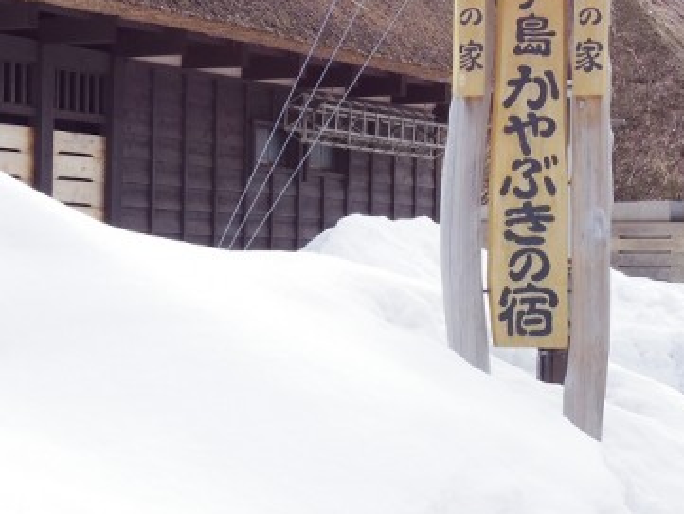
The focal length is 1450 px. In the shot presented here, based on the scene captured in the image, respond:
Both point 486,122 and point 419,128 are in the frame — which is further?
point 419,128

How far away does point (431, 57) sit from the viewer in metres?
13.2

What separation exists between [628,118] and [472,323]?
1203 centimetres

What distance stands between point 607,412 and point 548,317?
0.78m

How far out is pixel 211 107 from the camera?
43.3 ft

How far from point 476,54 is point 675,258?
1160 cm

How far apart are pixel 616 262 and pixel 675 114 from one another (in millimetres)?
1921

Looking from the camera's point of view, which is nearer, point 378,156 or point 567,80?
point 567,80

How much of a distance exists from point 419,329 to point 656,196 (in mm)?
10986

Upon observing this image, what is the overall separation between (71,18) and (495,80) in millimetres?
5534

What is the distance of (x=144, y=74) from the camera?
12.4m

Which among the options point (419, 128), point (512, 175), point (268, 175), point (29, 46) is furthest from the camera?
point (419, 128)

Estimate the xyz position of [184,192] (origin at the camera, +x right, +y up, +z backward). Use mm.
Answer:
(-1373, 567, -12791)

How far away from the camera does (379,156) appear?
51.2ft

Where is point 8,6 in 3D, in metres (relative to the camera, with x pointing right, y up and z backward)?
(-2.27, 1.71, -9.99)

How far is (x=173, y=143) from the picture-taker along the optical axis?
1274 centimetres

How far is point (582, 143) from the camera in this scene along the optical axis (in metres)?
5.83

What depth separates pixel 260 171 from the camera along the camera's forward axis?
13.9m

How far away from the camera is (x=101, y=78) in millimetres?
11920

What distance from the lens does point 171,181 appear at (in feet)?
41.7

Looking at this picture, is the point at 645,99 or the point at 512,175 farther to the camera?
the point at 645,99

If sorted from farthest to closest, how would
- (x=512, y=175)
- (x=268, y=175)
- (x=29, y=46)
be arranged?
1. (x=268, y=175)
2. (x=29, y=46)
3. (x=512, y=175)

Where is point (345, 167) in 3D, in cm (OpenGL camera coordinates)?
(4, 93, -1509)
